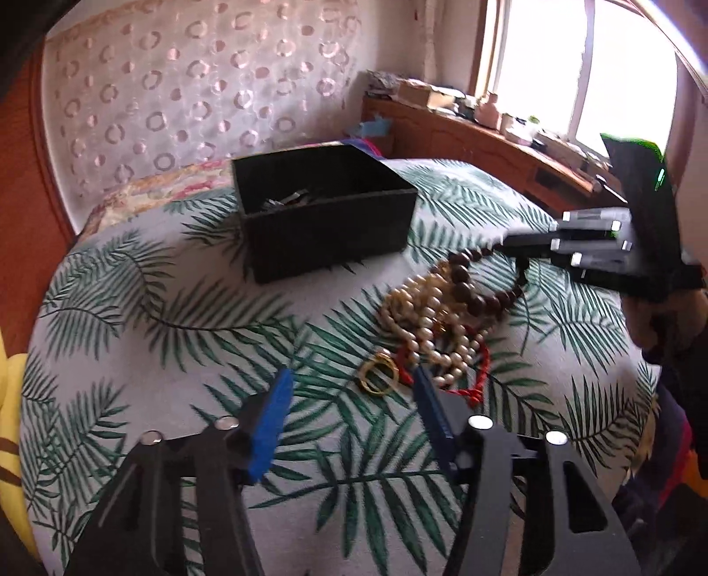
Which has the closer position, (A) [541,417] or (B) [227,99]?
(A) [541,417]

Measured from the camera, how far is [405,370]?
15.2 centimetres

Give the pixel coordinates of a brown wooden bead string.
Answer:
(464, 286)

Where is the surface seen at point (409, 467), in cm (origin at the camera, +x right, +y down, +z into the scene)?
(2.8, 8.3, 11.6)

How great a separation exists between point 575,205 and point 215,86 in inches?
87.78

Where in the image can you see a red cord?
[483, 366]

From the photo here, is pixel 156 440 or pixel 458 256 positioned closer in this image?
pixel 156 440

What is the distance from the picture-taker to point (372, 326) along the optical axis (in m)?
0.174

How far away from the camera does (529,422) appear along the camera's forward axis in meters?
0.132

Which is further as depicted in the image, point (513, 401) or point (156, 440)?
point (513, 401)

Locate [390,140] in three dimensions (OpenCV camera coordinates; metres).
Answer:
(0.268, -1.169, 1.722)

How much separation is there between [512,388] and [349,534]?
129 millimetres

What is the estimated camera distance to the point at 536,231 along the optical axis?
0.178 m

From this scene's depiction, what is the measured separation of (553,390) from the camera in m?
0.147

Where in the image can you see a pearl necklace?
[425,319]

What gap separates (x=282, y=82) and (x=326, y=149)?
1.925 metres

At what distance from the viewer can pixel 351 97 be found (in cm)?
176.1

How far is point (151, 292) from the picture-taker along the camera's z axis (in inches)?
6.99

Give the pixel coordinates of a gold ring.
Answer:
[379, 377]

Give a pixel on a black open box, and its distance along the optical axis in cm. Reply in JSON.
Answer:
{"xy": [325, 213], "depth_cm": 16.9}

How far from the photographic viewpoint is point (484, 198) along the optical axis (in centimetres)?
33.7

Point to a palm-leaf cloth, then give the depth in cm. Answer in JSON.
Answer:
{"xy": [177, 310], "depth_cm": 16.8}
